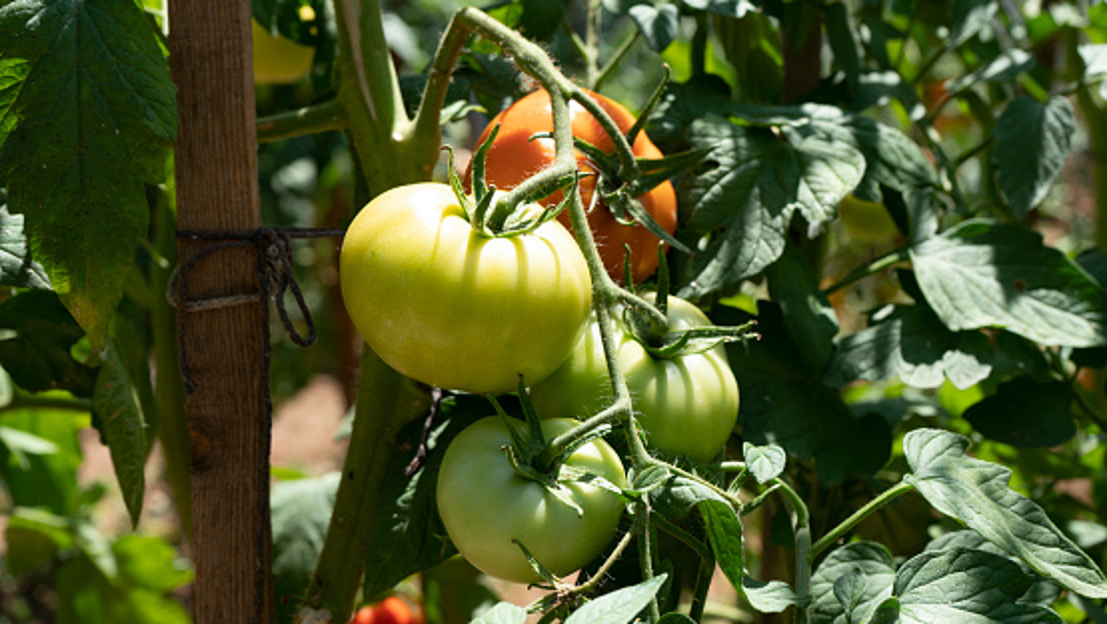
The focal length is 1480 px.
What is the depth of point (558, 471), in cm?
46.8
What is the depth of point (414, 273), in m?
0.463
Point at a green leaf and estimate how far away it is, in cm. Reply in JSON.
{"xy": [416, 503], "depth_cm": 55.1}
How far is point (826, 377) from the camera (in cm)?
61.0
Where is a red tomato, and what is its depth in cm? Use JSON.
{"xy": [540, 155], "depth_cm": 53.4}
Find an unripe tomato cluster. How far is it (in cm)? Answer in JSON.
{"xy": [532, 337], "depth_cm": 46.9}
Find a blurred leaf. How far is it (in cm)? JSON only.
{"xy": [760, 195], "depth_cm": 59.2}
